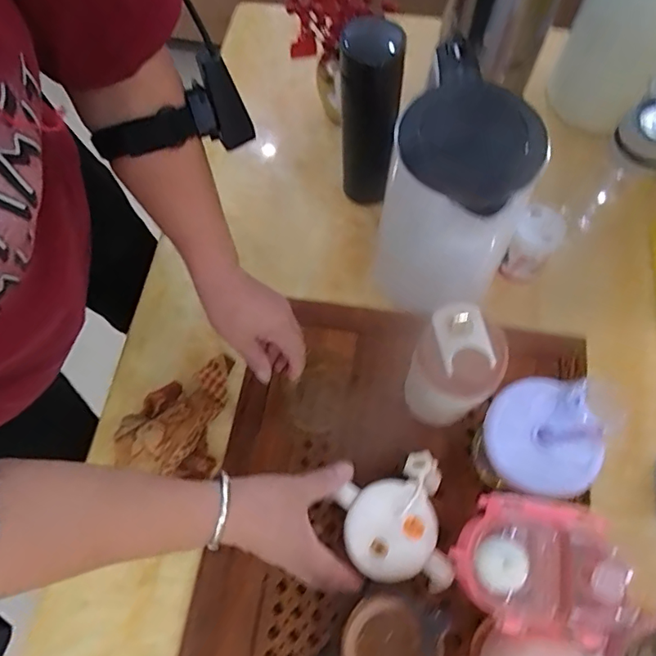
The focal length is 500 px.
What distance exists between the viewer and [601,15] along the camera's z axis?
2.312 feet

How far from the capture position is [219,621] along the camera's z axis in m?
0.485

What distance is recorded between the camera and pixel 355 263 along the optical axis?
631mm

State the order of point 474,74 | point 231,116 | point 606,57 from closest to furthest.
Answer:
point 231,116
point 474,74
point 606,57

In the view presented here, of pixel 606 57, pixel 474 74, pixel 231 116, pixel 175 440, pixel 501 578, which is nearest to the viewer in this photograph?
pixel 501 578

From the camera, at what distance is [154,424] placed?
52.0cm

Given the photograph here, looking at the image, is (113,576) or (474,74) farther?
(113,576)

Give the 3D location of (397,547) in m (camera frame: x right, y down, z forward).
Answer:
(0.058, 0.183, 0.419)

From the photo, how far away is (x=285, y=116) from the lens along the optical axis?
831mm

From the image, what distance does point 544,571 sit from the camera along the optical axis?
35.6cm

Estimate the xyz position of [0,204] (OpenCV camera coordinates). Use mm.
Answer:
(-165, -62, 258)

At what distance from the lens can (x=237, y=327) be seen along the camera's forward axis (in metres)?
0.462

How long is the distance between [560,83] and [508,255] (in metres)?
0.530

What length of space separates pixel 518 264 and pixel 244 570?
0.451 metres

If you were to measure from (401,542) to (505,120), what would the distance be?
1.207 feet

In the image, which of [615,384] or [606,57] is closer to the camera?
[615,384]

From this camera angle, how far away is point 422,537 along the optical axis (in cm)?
42.1

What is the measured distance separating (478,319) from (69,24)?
0.359m

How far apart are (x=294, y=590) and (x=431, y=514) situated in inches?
6.71

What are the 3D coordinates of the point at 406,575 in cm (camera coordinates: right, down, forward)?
(6.5, 20.6, 41.9)

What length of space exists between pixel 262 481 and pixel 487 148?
336 millimetres

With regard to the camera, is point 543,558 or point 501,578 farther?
point 543,558

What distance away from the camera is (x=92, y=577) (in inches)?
20.37
